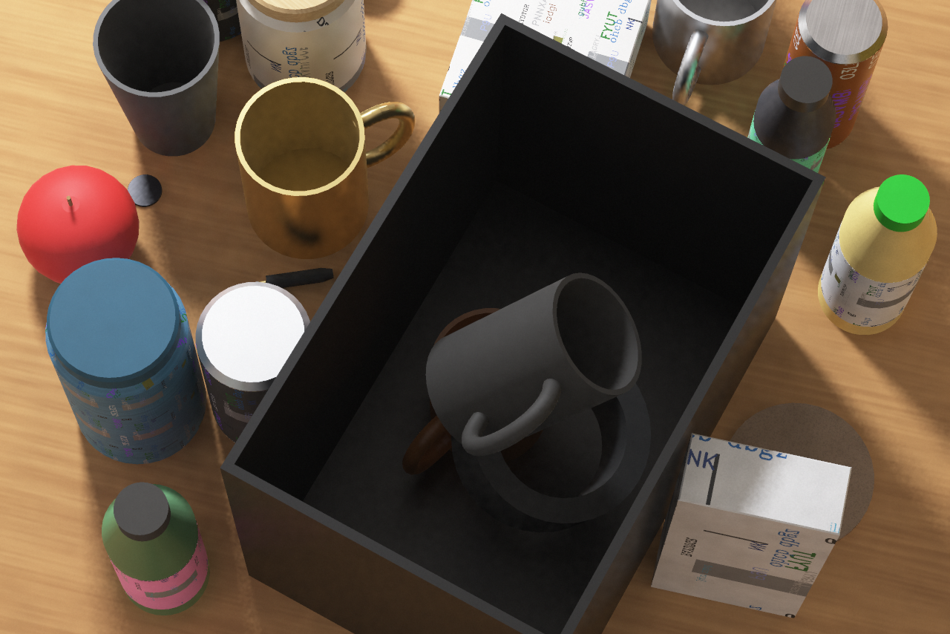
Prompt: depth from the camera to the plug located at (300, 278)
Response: The camera is 1.60 metres from the plug located at (300, 278).

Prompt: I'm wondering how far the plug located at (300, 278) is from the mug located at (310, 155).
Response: Roughly 0.08 metres.

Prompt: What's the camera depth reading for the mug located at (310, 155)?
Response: Its depth is about 1.63 metres.

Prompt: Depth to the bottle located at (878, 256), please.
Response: Around 1.49 metres.

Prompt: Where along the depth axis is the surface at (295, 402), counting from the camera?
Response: Close to 1.40 metres.

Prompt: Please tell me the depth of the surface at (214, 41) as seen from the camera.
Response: Maybe 1.54 metres.

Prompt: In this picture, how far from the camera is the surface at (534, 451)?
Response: 1.57 metres, roughly.

